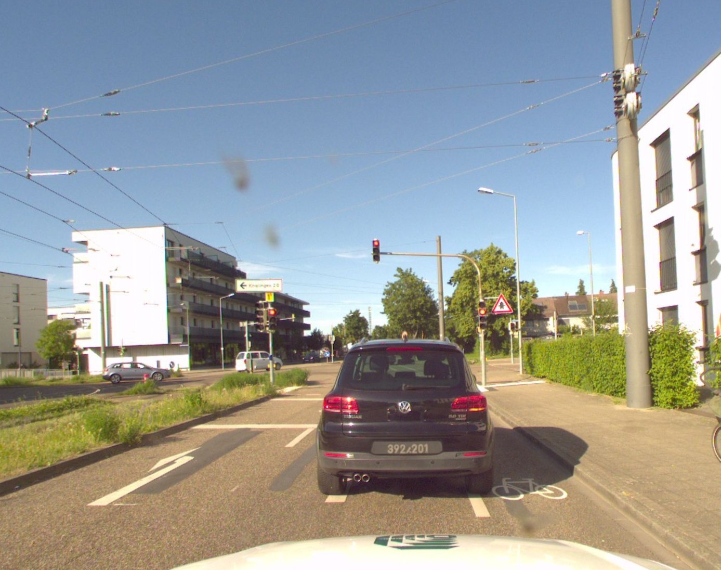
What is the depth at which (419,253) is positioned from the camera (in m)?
19.8

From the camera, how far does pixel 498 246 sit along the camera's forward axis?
51.2 meters

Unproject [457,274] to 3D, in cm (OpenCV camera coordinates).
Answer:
(1029, -101, 5197)

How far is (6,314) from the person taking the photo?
69.4 meters

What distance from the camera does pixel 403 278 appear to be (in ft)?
228

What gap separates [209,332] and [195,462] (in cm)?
6500

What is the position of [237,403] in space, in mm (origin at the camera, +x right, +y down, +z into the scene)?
(-3192, 3117, 13444)

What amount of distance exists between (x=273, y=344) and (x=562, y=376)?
63603 mm

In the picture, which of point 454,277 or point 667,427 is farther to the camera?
point 454,277

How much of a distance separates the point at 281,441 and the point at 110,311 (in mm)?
58077

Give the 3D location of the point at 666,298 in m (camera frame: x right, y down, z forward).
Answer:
(10.30, 0.41, 16.01)

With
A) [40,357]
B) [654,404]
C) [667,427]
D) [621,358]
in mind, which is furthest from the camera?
[40,357]

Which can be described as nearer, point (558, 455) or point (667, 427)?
point (558, 455)

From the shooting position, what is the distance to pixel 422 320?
222ft

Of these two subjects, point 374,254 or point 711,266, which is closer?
point 711,266

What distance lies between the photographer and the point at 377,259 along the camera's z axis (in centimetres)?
1981

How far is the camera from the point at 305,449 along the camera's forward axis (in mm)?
7627

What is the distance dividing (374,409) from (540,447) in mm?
3859

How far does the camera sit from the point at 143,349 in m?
61.0

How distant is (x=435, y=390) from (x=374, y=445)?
771mm

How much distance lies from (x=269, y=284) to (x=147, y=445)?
476 inches

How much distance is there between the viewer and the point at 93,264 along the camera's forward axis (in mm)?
61110

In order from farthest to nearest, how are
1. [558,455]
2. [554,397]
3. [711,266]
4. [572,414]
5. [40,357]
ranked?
[40,357]
[711,266]
[554,397]
[572,414]
[558,455]
